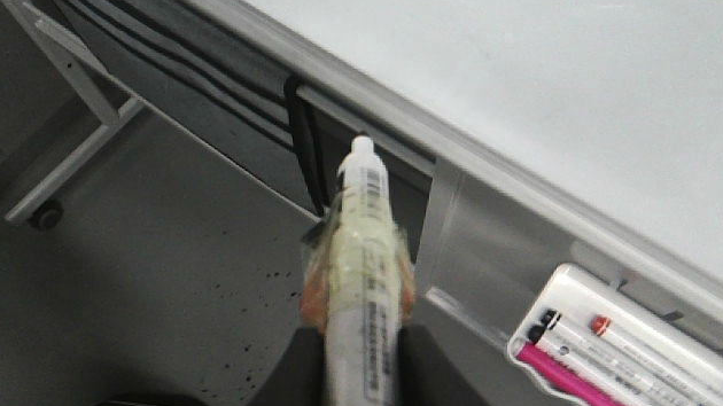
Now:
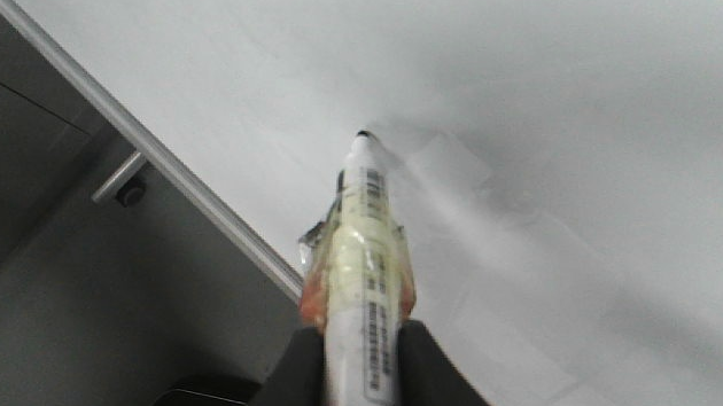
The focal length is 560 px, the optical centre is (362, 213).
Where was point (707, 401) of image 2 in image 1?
out of view
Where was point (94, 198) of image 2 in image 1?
[8, 218]
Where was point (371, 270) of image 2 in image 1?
moved
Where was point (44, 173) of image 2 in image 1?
out of view
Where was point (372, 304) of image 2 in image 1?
moved
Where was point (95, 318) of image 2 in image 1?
[5, 347]
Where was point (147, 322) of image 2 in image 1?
[65, 346]
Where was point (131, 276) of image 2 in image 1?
[47, 300]
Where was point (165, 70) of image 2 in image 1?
out of view
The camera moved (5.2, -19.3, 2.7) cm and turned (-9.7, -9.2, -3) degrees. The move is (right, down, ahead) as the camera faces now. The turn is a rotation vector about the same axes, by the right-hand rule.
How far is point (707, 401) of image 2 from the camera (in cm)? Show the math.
In image 1: out of view, so can't triangulate
Estimated depth ≈ 15.0 cm
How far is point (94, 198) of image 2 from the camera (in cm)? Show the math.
In image 1: (8, 218)
Lens distortion: small
With the camera's turn undone = (8, 218) rotated by (9.7, 9.2, 3) degrees = (122, 111)
Disparity in y = 111 - 198 = -87 px
Pixels from centre = 111 - 213 = -102 px
Depth = (focal length · move down - pixels from centre · move ahead) / disparity = (560 · (-19.3) - (-102) · 2.7) / (-87) = (-10808 - (-275.4)) / (-87) = -10532.6 / (-87) = 121.1 cm
